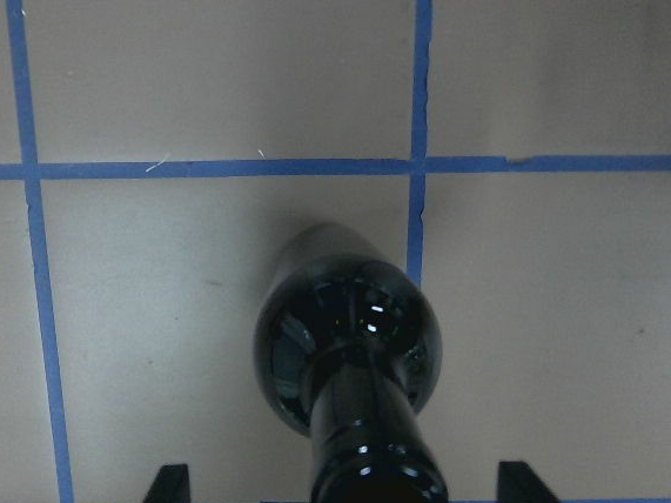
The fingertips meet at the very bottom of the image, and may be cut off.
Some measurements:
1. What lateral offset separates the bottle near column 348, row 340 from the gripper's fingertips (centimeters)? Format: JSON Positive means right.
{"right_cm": 0.4}
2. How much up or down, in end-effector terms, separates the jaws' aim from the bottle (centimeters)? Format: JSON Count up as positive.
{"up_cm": 3.6}
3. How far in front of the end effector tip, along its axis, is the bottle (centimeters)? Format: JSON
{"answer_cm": 2.4}
